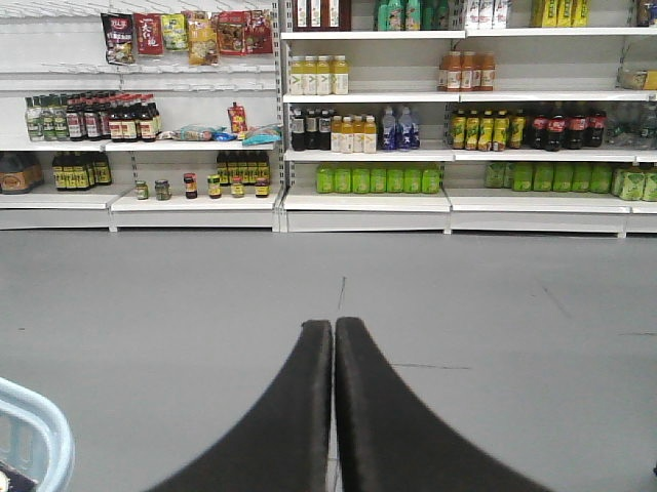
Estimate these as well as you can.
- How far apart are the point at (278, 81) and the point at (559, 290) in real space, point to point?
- ~70.3 inches
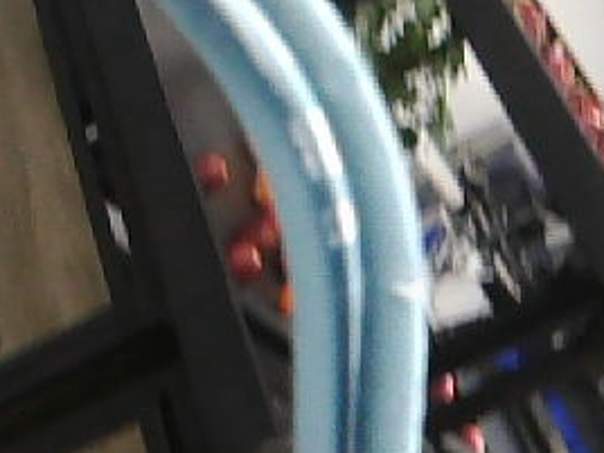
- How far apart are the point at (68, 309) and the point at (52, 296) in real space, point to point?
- ~1.8 inches
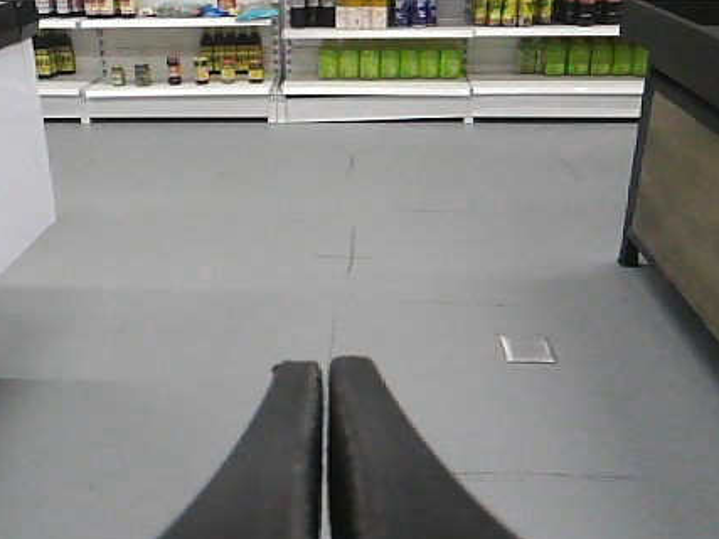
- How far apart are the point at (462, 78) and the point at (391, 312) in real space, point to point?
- ~85.3 inches
